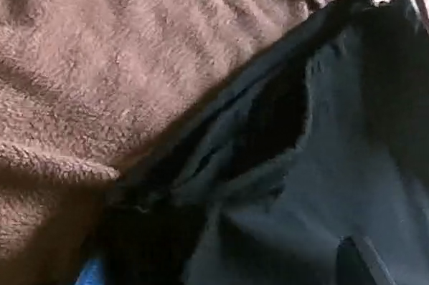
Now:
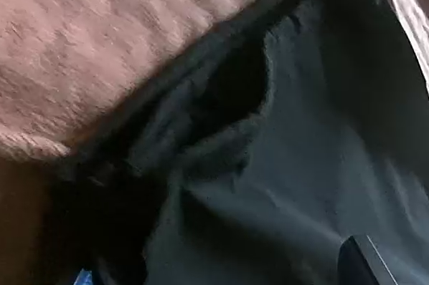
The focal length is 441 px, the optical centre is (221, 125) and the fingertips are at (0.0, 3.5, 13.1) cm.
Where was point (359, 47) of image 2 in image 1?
[395, 72]
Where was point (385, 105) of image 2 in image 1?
[417, 129]
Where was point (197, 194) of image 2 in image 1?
[235, 219]
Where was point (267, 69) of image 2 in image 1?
[306, 99]
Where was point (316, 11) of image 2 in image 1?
[356, 38]
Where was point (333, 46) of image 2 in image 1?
[370, 72]
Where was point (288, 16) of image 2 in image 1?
[329, 44]
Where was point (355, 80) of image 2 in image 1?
[390, 105]
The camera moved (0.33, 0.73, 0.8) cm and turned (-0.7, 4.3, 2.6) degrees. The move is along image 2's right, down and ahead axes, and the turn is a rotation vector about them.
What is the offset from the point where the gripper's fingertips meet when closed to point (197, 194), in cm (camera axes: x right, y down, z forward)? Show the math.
Same point in image 1: (235, 219)
Lens distortion: small
With the camera's turn undone = (235, 219) rotated by (0.7, -4.3, -2.6) degrees = (206, 213)
Shift in y = 213 - 194 = 19 px
Pixels from centre = 213 - 125 = 88 px
Depth = (focal length · move down - pixels from centre · move ahead) / shift = (441 · 0.73 - 88 · 0.8) / 19 = (321.93 - 70.4) / 19 = 251.53 / 19 = 13.2 cm
Right of the camera = (x - centre x) · depth / focal length = (197 - 221) · 13.2 / 441 = -0.7 cm
Down from the camera = (y - centre y) · depth / focal length = (194 - 125) · 13.2 / 441 = 2.1 cm
From the fingertips = (right, down, depth) - fingertips = (-0.7, 2.1, 13.2) - (0.0, 3.5, 13.1) = (-0.7, -1.4, 0.1) cm
Between the fingers? maybe
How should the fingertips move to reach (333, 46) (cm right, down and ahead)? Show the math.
Same point in image 1: (370, 72)
Lens distortion: small
With the camera's turn undone = (370, 72) rotated by (0.7, -4.3, -2.6) degrees = (332, 62)
Shift in y = 62 - 46 = 16 px
Pixels from centre = 62 - 125 = -63 px
Depth = (focal length · move down - pixels from centre · move ahead) / shift = (441 · 0.73 - (-63) · 0.8) / 16 = (321.93 - (-50.4)) / 16 = 372.33 / 16 = 23.3 cm
Right of the camera ≈ 6.1 cm
Down from the camera ≈ -4.3 cm
From the fingertips = (right, down, depth) - fingertips = (6.1, -4.3, 23.3) - (0.0, 3.5, 13.1) = (6.1, -7.8, 10.2) cm
Between the fingers? no
